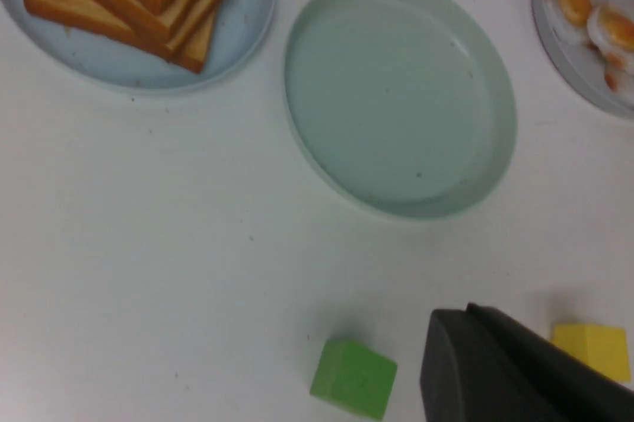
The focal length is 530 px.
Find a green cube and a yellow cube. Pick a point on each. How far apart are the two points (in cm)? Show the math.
Green cube: at (353, 379), depth ≈ 30.6 cm
Yellow cube: at (595, 348), depth ≈ 35.5 cm
Difference across the image ≈ 16.8 cm
Depth difference = 35.5 − 30.6 = 4.9 cm
Distance = √(difference across the image² + depth difference²) = √(16.8² + 4.9²) = 17.5 cm
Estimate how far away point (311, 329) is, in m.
0.34
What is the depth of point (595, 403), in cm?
7.9
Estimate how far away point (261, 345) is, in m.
0.33
